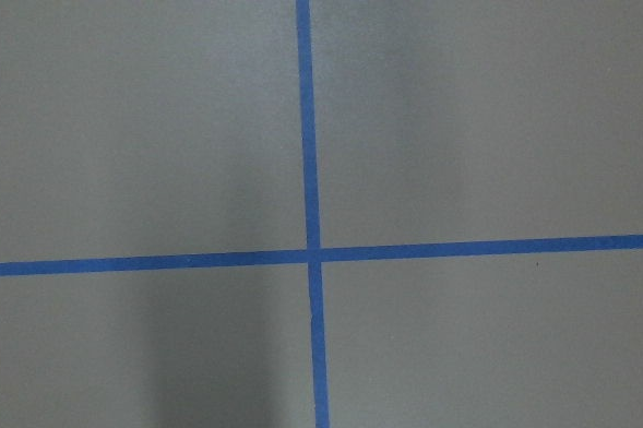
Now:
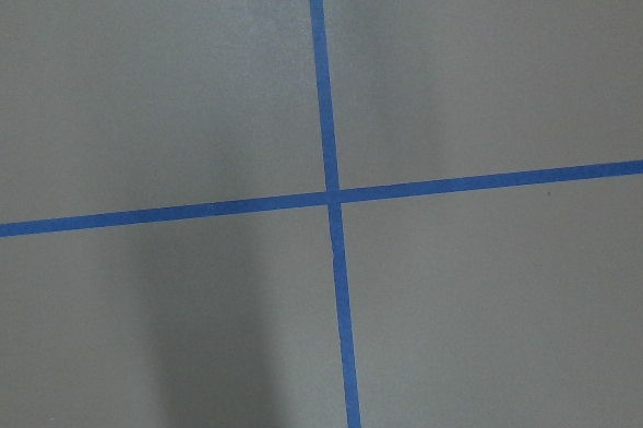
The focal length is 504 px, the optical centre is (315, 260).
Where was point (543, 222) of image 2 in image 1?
[529, 292]
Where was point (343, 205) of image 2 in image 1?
[323, 264]
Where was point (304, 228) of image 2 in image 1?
[282, 286]
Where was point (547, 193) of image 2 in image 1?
[534, 263]
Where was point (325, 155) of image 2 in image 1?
[308, 212]
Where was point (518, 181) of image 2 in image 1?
[504, 249]
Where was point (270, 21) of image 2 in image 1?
[259, 76]
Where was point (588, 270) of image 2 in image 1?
[576, 344]
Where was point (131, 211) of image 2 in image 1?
[108, 259]
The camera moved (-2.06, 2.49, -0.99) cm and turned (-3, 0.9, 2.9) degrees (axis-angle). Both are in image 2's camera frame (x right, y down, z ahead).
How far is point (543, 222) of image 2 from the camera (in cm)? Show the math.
In image 1: (529, 292)
Lens distortion: small
Without the rotation = (529, 292) rotated by (3, -0.9, -2.9) degrees = (520, 255)
Shift in y = 255 − 222 = 33 px
Pixels from centre = 255 − 260 = -5 px
Depth = (focal length × move down − pixels from centre × move ahead) / shift = (504 × 2.49 − (-5) × (-0.99)) / 33 = (1254.96 − 4.95) / 33 = 1250.01 / 33 = 37.9 cm
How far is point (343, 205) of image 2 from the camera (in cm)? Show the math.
In image 1: (323, 264)
Lens distortion: small
Without the rotation = (323, 264) rotated by (3, -0.9, -2.9) degrees = (315, 237)
Shift in y = 237 − 205 = 32 px
Pixels from centre = 237 − 260 = -23 px
Depth = (focal length × move down − pixels from centre × move ahead) / shift = (504 × 2.49 − (-23) × (-0.99)) / 32 = (1254.96 − 22.77) / 32 = 1232.19 / 32 = 38.5 cm
